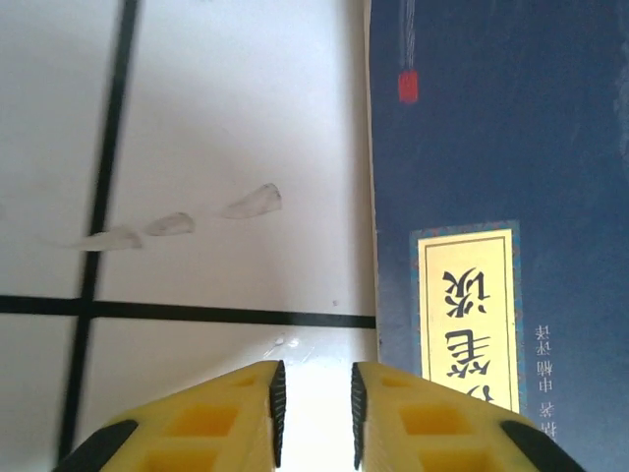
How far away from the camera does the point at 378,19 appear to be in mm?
97

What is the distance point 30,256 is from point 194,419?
4.8cm

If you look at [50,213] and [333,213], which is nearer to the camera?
[50,213]

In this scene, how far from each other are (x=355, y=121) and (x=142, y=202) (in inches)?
2.32

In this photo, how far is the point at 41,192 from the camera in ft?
0.261

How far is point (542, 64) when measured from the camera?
0.357ft

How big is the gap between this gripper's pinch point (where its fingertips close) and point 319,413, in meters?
0.028

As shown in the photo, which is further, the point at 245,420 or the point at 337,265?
the point at 337,265

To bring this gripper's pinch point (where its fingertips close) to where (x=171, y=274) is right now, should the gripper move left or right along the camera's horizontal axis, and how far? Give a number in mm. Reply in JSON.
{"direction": "left", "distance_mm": 35}

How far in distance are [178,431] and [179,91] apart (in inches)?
2.78

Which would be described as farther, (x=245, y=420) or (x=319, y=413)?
(x=319, y=413)

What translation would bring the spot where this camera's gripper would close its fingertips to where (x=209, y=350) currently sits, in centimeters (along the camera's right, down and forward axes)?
(-2.8, -0.5, 0.6)

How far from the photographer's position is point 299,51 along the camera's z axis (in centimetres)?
9.8

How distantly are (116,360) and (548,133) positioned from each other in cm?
13.4

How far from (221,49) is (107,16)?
0.024 meters

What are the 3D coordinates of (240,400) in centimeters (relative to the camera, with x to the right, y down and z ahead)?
(-1.3, 3.0, 7.1)

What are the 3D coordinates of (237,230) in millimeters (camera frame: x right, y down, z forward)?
(-19, -2, 98)

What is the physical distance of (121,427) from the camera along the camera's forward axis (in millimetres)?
62

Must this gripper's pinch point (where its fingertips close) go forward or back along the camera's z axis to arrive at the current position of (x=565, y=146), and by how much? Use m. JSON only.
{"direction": "forward", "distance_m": 0.026}

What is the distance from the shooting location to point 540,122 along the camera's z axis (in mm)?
113

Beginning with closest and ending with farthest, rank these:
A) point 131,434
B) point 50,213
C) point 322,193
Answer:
point 131,434 < point 50,213 < point 322,193

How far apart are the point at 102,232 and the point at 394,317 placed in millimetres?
75

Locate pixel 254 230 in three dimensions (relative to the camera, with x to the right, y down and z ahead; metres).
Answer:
(-0.015, -0.002, 0.100)

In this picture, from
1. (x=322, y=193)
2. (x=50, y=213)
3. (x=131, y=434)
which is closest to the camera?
(x=131, y=434)

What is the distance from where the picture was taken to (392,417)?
0.218 feet

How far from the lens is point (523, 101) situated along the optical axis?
10.8 centimetres

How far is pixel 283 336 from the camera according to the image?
107 mm
